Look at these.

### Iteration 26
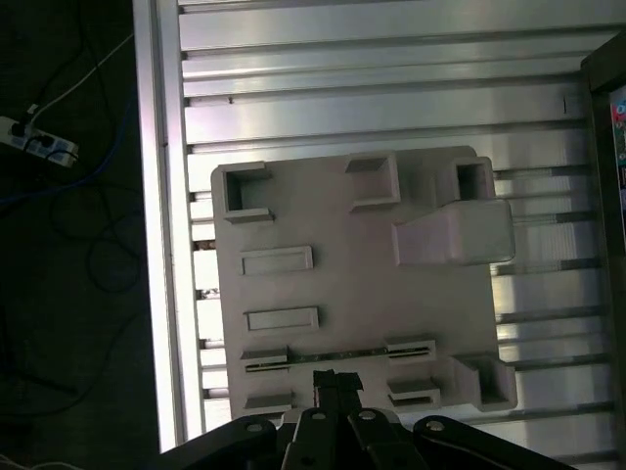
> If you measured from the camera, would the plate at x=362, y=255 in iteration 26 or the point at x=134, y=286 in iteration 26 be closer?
the plate at x=362, y=255 in iteration 26
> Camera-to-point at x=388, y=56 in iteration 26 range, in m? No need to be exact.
~0.33 m

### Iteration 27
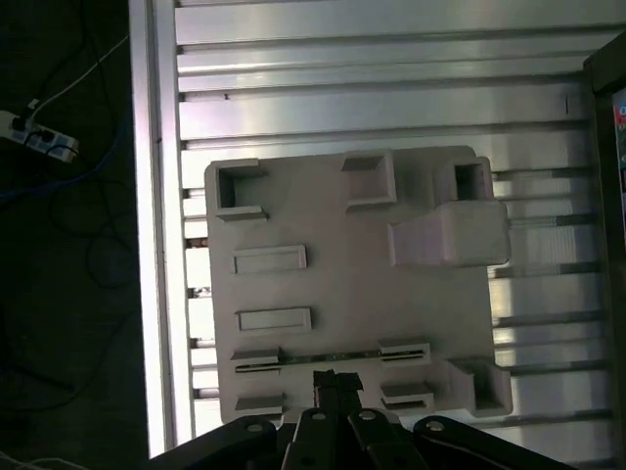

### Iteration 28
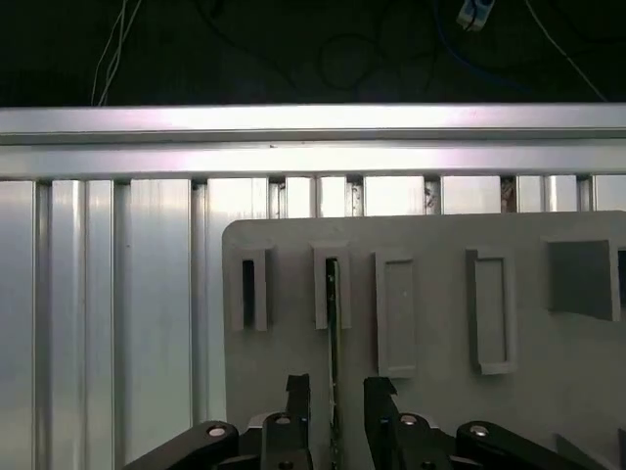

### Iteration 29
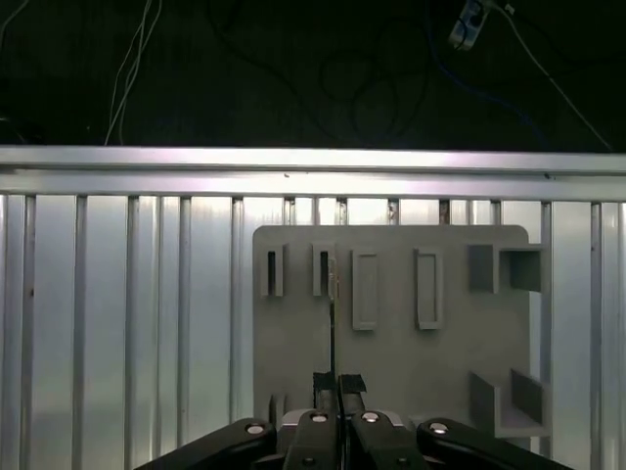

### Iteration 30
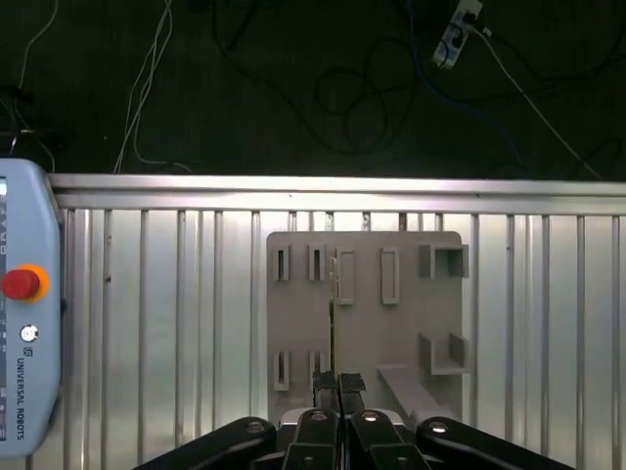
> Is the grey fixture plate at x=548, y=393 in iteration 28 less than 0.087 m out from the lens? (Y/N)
N

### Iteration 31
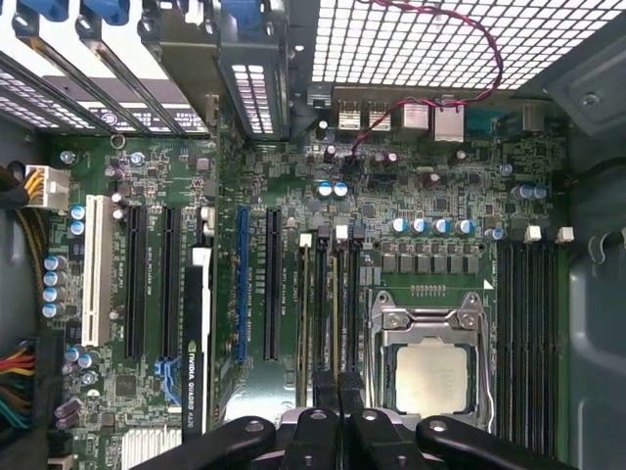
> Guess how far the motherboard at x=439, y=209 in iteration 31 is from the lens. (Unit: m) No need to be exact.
~0.24 m
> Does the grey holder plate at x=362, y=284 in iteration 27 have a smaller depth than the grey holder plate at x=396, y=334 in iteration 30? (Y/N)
Y
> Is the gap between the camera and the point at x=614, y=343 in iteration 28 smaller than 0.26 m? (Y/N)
Y
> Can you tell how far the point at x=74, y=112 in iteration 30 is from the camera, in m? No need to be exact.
~1.25 m
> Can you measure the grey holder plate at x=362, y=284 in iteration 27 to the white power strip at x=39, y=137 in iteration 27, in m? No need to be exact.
~1.20 m
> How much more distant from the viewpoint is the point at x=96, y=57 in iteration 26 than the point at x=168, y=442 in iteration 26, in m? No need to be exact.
~0.85 m
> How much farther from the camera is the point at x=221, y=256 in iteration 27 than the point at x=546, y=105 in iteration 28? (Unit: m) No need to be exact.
0.10 m
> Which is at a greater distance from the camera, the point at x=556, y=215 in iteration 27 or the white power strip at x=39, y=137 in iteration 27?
the white power strip at x=39, y=137 in iteration 27
